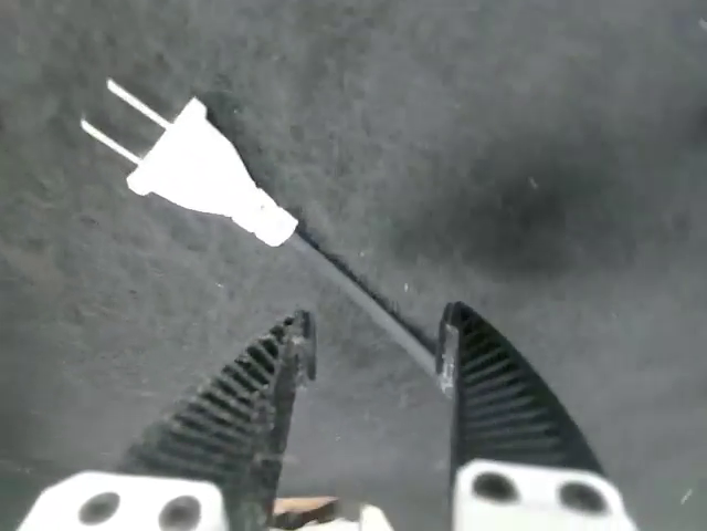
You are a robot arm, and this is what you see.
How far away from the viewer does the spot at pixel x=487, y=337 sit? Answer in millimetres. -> 114
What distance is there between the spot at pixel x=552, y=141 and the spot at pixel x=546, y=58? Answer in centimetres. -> 1.9
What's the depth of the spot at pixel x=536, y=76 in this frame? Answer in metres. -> 0.108
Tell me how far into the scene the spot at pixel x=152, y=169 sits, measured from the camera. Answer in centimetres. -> 12.4
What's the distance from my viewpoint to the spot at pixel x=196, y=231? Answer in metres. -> 0.143
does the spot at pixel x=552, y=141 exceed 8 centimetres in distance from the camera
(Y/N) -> Y
